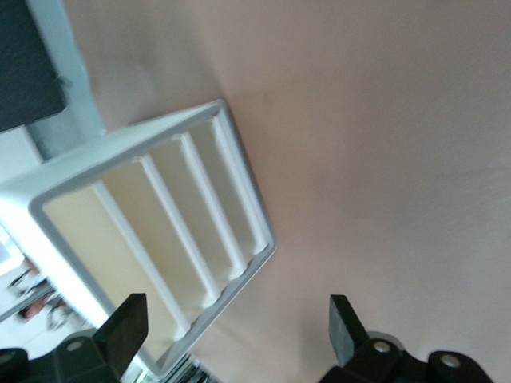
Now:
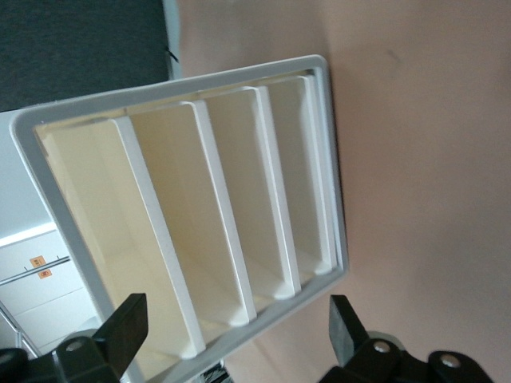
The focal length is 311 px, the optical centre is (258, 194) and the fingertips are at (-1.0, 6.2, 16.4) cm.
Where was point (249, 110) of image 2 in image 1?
[180, 152]
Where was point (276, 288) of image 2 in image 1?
[229, 272]
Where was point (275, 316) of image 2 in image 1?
[232, 292]
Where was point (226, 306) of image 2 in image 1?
[196, 295]
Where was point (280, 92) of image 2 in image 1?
[198, 132]
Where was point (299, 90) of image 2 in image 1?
[211, 128]
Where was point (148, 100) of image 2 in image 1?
[111, 165]
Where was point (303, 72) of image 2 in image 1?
[211, 114]
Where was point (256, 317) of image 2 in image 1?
[220, 296]
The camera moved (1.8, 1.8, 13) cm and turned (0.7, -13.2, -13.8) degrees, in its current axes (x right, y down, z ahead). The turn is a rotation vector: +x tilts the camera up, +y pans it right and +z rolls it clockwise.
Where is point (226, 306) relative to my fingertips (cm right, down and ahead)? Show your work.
Same point in image 1: (196, 295)
Lens distortion: small
Corrected for the turn = (196, 295) rotated by (-0.7, 13.2, 13.8) degrees = (246, 288)
Shift in x = 246 - 226 = 20 px
Pixels from centre = 246 - 258 = -12 px
Depth = (focal length · move right - pixels from centre · move ahead) / shift = (311 · 1.8 - (-12) · 13) / 20 = (559.8 - (-156)) / 20 = 715.8 / 20 = 35.8 cm
Right of the camera = (x - centre x) · depth / focal length = (226 - 258) · 35.8 / 311 = -3.7 cm
Down from the camera = (y - centre y) · depth / focal length = (306 - 194) · 35.8 / 311 = 12.9 cm
From the fingertips = (right, down, depth) - fingertips = (-3.7, 12.9, 35.8) - (-1.0, 6.2, 16.4) = (-2.7, 6.7, 19.4) cm
Would the fingertips close on that exact spot? no
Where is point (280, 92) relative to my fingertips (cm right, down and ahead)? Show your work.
Same point in image 1: (198, 132)
Lens distortion: small
Corrected for the turn = (198, 132) rotated by (-0.7, 13.2, 13.8) degrees = (286, 133)
Shift in y = 133 - 92 = 41 px
Pixels from centre = 133 - 194 = -61 px
Depth = (focal length · move down - pixels from centre · move ahead) / shift = (311 · 1.8 - (-61) · 13) / 41 = (559.8 - (-793)) / 41 = 1352.8 / 41 = 33.0 cm
Right of the camera = (x - centre x) · depth / focal length = (280 - 258) · 33.0 / 311 = 2.3 cm
Down from the camera = (y - centre y) · depth / focal length = (92 - 194) · 33.0 / 311 = -10.8 cm
From the fingertips = (right, down, depth) - fingertips = (2.3, -10.8, 33.0) - (-1.0, 6.2, 16.4) = (3.3, -17.0, 16.6) cm
Would the fingertips close on that exact spot? no
